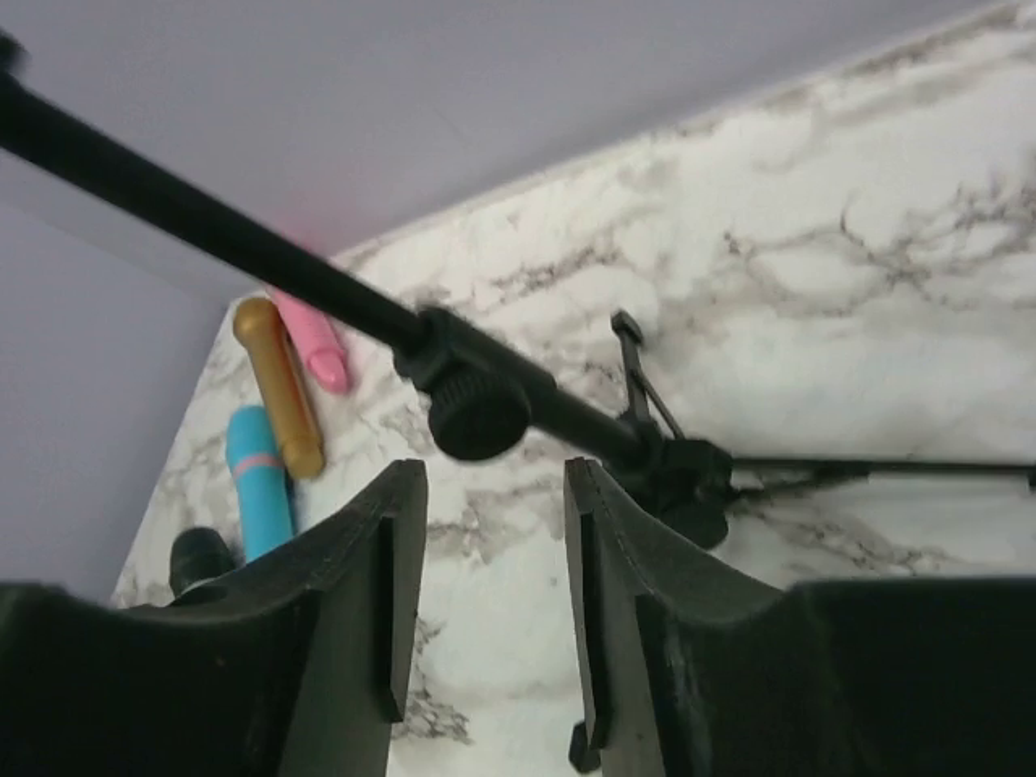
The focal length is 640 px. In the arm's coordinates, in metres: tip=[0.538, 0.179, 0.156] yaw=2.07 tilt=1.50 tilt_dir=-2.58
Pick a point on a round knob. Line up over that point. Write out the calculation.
Round knob: pixel (479, 416)
Going straight down, the gripper lands at: (496, 475)
Gap right in the image ~ 0.010 m, after correcting for the viewing angle (in raw pixels, the point is left of the landing spot)
Gap up in the image ~ 0.005 m
Image right, in the arm's axes = (cos(yaw), sin(yaw)) = (cos(2.07), sin(2.07)) = (-0.479, 0.878)
Image up, in the arm's axes = (-sin(yaw), cos(yaw)) = (-0.878, -0.479)
Move = gap right * image right + gap up * image up = 0.010 * (-0.479, 0.878) + 0.005 * (-0.878, -0.479) = (-0.009, 0.006) m
Goal = tip + move = (0.538, 0.179) + (-0.009, 0.006) = (0.529, 0.185) m
Length of the move = sqrt((-0.009)**2 + 0.006**2) = 0.011 m
Lined up to begin with (within 0.02 m)? 0.011 < 0.02, so yes
